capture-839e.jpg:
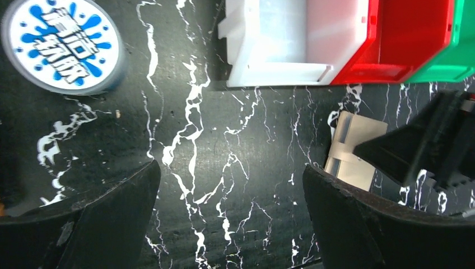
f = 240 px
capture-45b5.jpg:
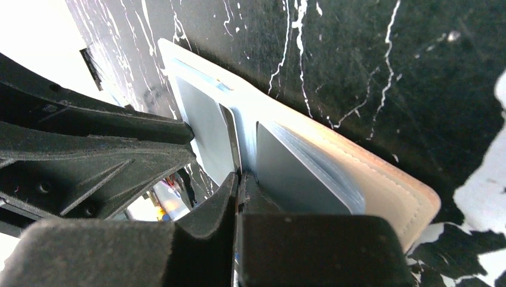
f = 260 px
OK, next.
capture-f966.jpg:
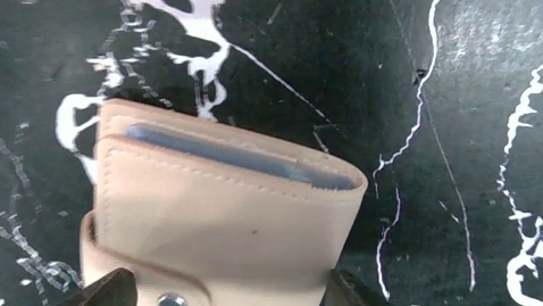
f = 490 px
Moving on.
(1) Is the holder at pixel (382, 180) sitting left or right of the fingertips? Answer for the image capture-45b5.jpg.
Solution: Right.
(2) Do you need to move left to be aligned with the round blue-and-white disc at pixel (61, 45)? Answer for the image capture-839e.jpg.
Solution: Yes.
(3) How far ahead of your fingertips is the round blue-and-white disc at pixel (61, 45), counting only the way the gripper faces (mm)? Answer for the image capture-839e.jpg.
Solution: 59 mm.
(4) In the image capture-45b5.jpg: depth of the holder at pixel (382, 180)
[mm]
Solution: 76 mm.
